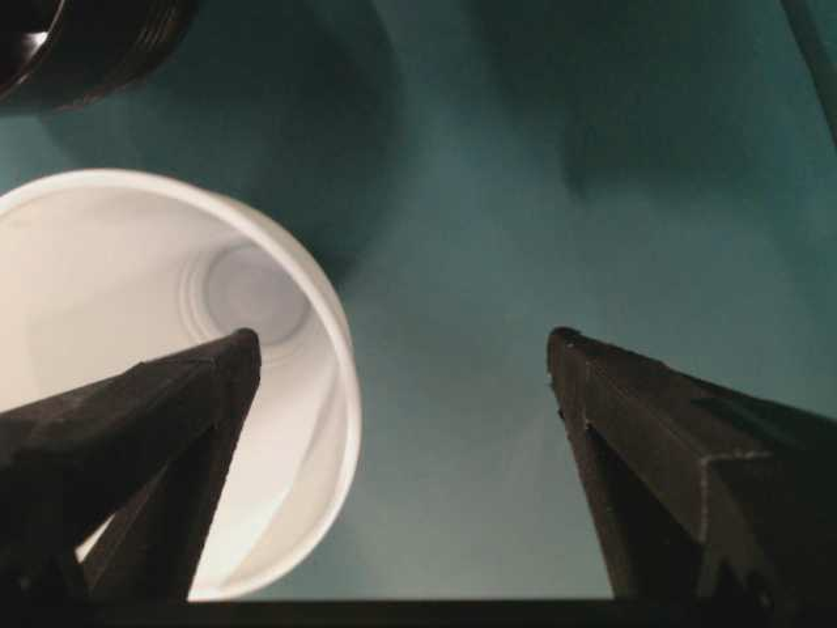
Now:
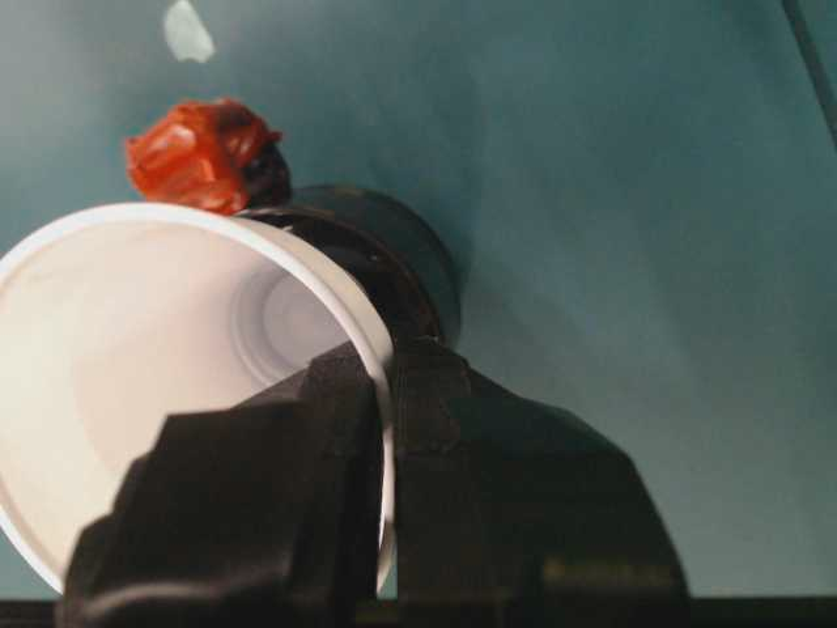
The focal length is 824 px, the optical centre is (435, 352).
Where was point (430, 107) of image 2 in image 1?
out of view
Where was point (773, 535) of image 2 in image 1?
[630, 254]
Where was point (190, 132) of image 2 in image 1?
out of view
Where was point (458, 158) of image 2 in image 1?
out of view
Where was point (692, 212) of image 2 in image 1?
out of view
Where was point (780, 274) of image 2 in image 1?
out of view
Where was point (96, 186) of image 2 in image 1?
out of view
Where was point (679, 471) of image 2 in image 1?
[504, 171]
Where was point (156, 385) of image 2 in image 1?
out of view
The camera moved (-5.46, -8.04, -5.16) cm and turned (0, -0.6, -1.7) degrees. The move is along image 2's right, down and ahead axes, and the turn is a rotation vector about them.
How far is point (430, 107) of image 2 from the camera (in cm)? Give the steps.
Same point in image 1: out of view, so can't triangulate
Depth by eye ~ 22.7 cm
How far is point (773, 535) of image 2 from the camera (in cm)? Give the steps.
Same point in image 1: (630, 254)
Lens distortion: small
Corrected for the turn = (630, 254) rotated by (0, 0.6, 1.7) degrees = (642, 260)
Shift in y = 260 - 535 = -275 px
Pixels from centre = 260 - 352 = -92 px
Depth = (focal length * move down - pixels from centre * move ahead) / shift = (824 * (-8.04) - (-92) * (-5.16)) / (-275) = (-6624.96 - 474.72) / (-275) = -7099.68 / (-275) = 25.8 cm
